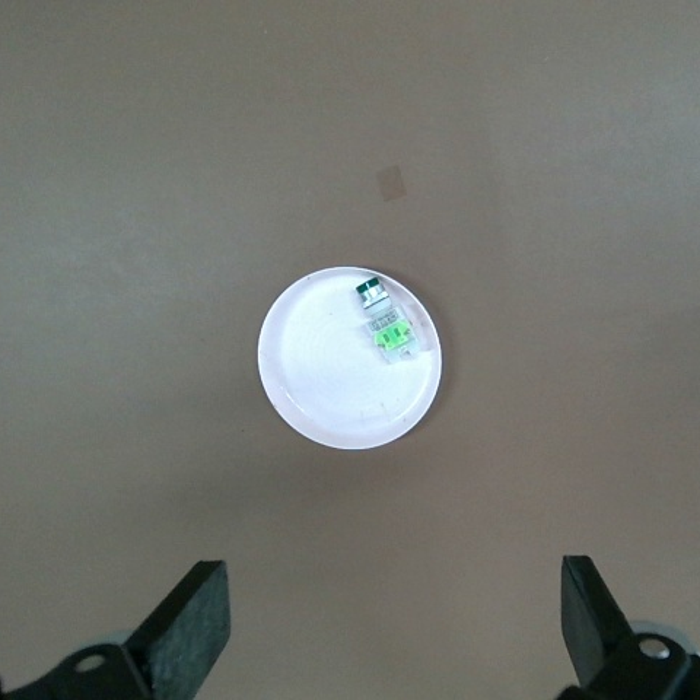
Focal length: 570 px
Operator: Does reaching the white plate near (331, 385) mean moving the hand left or right?
Robot: Left.
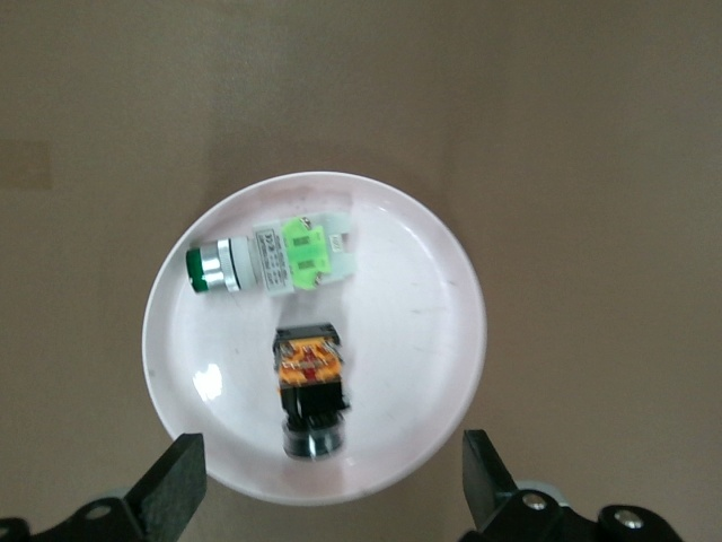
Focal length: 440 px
Operator: Does reaching the white plate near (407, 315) mean moving the hand left or right?
Robot: Right.
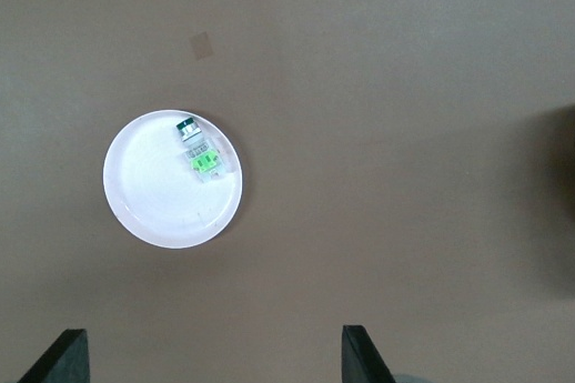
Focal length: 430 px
Operator: Does reaching the white plate near (159, 199) mean moving the hand left or right?
Robot: Left.
